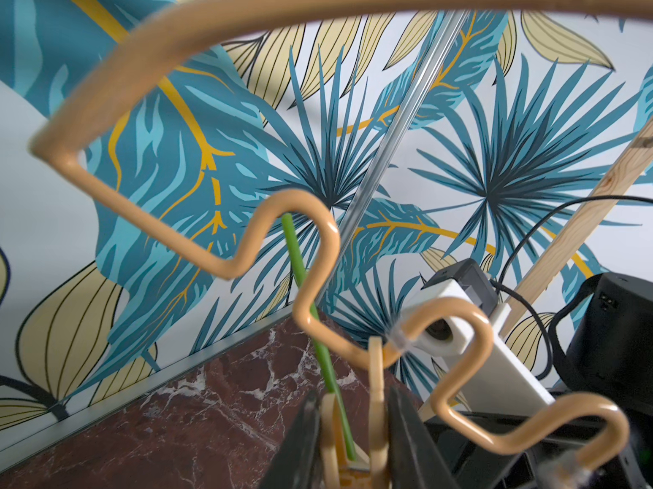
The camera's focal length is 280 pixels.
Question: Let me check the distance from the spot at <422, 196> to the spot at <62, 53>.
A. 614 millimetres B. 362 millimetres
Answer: A

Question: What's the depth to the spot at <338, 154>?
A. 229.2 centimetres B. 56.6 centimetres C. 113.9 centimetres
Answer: B

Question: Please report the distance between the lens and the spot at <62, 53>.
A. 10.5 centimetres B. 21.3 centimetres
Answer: B

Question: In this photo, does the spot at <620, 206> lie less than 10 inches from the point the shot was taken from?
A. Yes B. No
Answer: B

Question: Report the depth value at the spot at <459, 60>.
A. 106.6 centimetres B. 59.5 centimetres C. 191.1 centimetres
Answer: B

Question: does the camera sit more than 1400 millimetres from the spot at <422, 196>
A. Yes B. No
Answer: B

